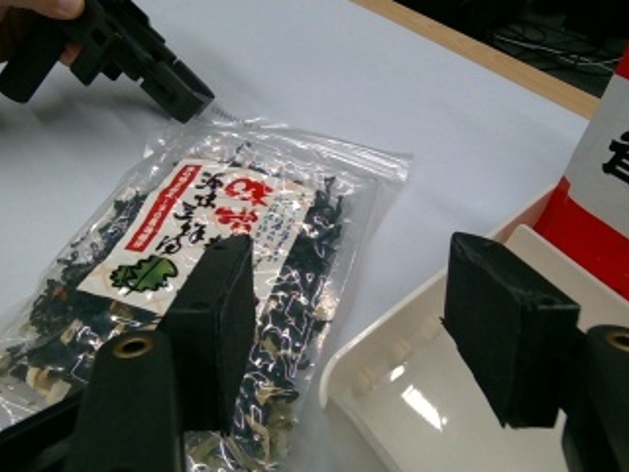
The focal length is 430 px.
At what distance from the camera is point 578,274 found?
198mm

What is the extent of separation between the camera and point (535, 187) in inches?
12.59

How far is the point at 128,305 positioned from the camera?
221 millimetres

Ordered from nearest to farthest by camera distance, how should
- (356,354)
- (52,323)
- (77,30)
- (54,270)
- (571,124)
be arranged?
(356,354) < (52,323) < (54,270) < (77,30) < (571,124)

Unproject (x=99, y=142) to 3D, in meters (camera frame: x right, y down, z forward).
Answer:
(-0.172, -0.075, 0.340)

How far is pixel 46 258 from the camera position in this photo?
272 mm

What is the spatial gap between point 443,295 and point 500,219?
11.0 centimetres

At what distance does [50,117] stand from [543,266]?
0.39 meters

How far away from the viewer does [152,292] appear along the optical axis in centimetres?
22.7

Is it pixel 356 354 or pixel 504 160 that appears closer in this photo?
pixel 356 354

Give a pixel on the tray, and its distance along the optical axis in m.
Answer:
[407,392], 0.222 m

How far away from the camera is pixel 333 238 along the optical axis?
0.27m

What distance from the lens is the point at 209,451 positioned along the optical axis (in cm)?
19.0

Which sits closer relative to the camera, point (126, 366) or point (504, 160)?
point (126, 366)

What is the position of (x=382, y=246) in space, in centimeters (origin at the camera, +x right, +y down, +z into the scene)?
(4.5, 0.7, 28.3)

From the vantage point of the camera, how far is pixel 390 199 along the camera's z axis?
0.31 meters

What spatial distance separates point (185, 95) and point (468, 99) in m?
0.25

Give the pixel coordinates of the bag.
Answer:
(193, 256)

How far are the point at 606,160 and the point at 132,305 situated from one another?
9.75 inches
